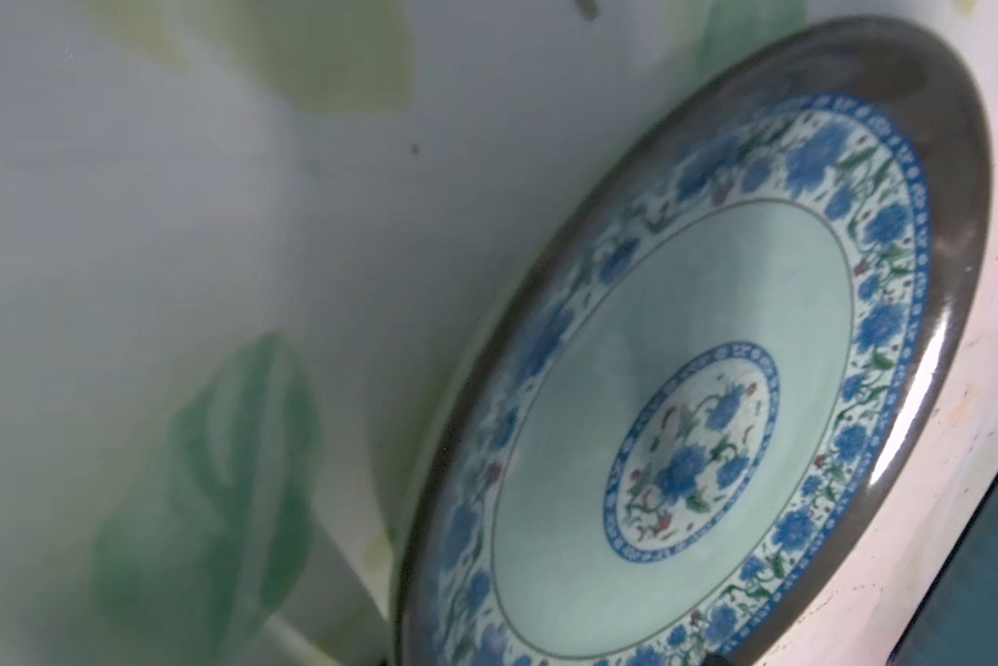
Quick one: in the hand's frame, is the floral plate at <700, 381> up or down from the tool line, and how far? Up 0.040 m.
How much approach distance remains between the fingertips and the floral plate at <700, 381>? 0.027 m.
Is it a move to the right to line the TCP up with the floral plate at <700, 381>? Yes.
